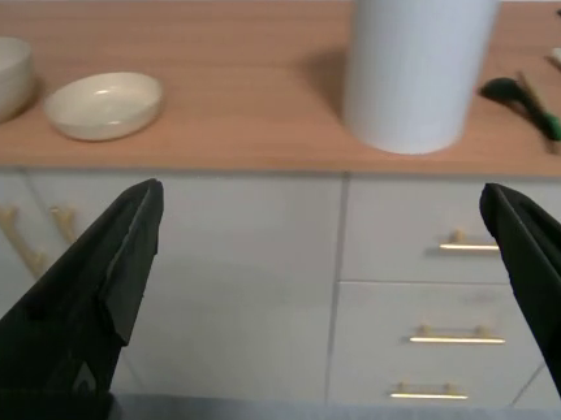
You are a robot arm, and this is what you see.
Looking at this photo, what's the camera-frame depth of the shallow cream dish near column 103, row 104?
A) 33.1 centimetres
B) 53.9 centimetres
B)
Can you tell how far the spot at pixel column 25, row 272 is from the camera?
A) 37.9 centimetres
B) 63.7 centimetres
B)
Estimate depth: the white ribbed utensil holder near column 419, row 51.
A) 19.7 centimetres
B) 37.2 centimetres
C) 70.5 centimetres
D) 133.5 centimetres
B)
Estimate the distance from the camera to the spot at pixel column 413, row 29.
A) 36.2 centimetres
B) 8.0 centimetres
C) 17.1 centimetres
A)
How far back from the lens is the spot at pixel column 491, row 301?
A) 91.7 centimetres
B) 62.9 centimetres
B)
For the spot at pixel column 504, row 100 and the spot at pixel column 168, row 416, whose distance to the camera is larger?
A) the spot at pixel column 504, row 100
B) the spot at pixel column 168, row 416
B)
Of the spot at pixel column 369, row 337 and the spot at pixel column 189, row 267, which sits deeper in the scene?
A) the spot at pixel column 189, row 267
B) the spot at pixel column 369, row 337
B)
